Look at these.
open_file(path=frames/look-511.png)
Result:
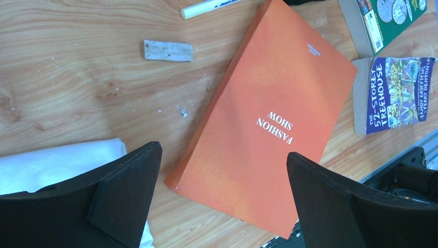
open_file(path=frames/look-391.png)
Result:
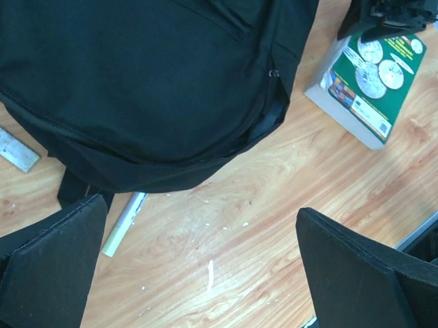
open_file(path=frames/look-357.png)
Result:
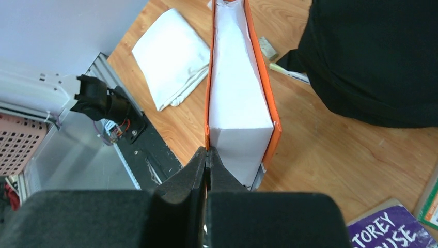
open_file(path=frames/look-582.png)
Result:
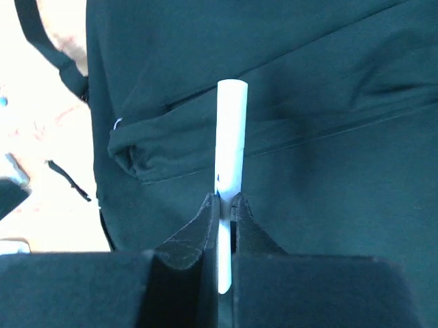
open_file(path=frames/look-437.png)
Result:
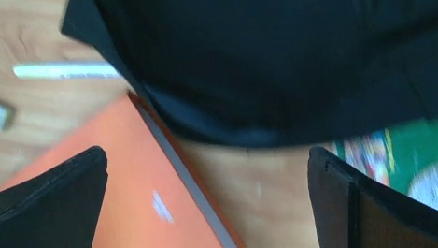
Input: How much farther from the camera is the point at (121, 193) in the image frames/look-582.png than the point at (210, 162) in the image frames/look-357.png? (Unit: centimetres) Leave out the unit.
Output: 13.6
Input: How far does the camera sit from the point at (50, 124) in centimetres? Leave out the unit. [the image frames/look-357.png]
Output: 82.6
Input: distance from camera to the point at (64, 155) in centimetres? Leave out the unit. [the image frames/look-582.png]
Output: 40.7
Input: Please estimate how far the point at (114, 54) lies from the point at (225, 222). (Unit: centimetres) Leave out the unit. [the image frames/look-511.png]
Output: 24.9
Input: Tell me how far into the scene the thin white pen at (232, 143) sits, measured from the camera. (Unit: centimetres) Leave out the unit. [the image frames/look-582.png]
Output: 12.6
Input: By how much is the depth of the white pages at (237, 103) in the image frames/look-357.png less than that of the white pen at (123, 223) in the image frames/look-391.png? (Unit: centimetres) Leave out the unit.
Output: 20.4
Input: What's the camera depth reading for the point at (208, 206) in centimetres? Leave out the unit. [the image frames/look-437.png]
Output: 31.1
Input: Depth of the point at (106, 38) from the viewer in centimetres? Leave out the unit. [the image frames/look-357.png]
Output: 75.4
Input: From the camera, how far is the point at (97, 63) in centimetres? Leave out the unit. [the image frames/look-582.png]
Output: 26.3
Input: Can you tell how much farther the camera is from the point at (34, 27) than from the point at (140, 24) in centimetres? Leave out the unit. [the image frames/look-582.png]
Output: 15.0
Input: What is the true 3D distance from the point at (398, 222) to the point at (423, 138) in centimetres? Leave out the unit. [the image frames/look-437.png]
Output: 22.5
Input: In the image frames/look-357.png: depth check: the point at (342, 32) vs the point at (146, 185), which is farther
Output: point at (146, 185)
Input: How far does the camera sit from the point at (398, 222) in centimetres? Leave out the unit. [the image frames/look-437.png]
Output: 7.9
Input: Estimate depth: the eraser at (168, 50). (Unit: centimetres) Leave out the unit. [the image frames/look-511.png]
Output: 25.1
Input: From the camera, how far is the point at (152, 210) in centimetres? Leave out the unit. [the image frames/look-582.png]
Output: 24.3
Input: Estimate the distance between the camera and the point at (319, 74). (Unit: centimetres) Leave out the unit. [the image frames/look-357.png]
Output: 31.9
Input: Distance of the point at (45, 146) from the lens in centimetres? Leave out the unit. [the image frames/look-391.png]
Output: 29.8
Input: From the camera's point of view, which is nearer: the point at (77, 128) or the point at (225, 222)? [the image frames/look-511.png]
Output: point at (77, 128)
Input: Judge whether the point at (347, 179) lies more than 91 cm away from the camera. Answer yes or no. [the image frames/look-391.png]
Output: No
